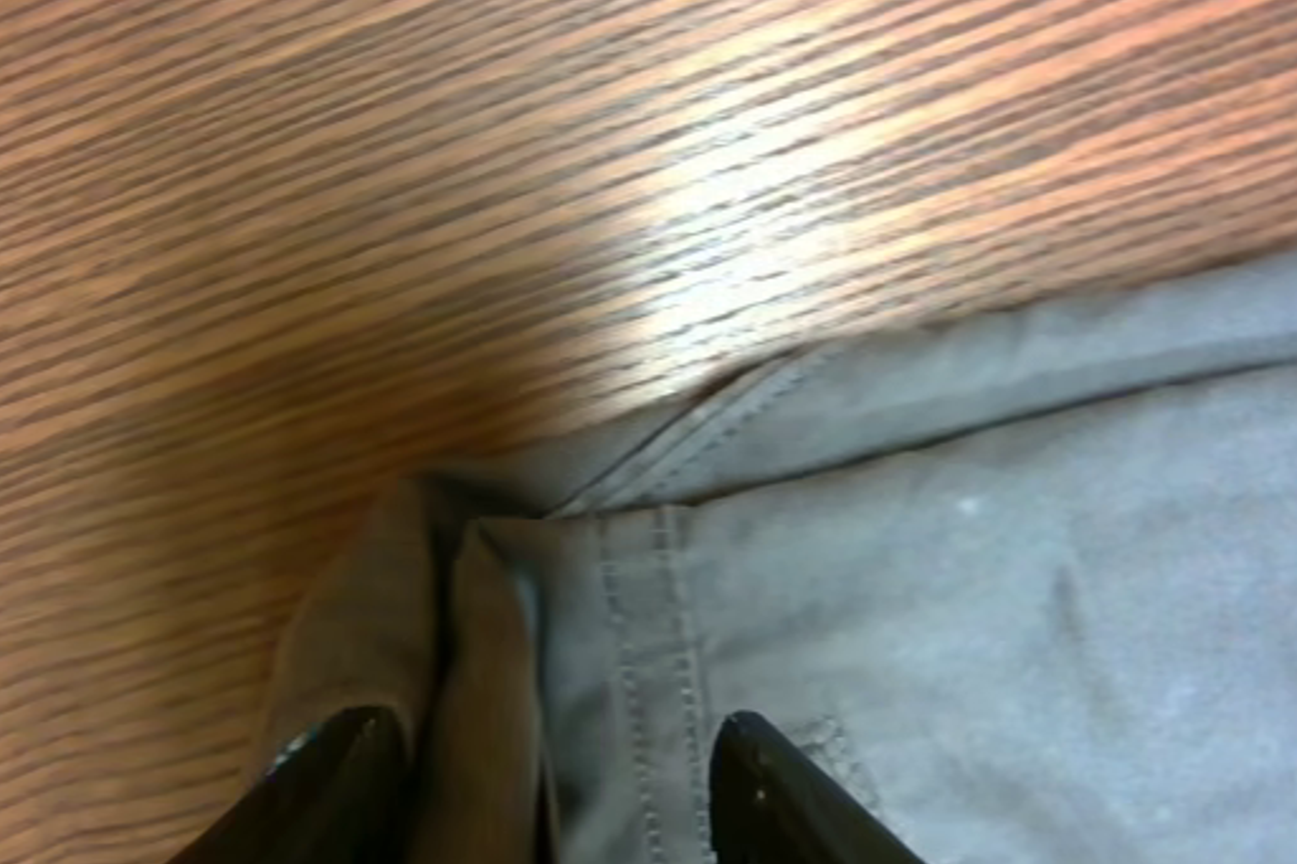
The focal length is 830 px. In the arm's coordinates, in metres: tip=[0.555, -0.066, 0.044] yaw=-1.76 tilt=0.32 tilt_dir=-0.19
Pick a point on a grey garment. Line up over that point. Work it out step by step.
Grey garment: at (984, 546)
Where the gripper would land: (557, 621)
Error right in the picture ≈ 0.071 m
Error up in the picture ≈ 0.013 m
Picture right, in the arm's axes = (cos(yaw), sin(yaw)) = (cos(-1.76), sin(-1.76)) = (-0.188, -0.982)
Picture up, in the arm's axes = (-sin(yaw), cos(yaw)) = (0.982, -0.188)
Move = error right * picture right + error up * picture up = 0.071 * (-0.188, -0.982) + 0.013 * (0.982, -0.188) = (-0.001, -0.072) m
Target = tip + move = (0.555, -0.066) + (-0.001, -0.072) = (0.554, -0.138) m
Length of the move = sqrt((-0.001)^2 + (-0.072)^2) = 0.072 m
Lined up already (within 0.02 m)? 0.072 >= 0.02, so no
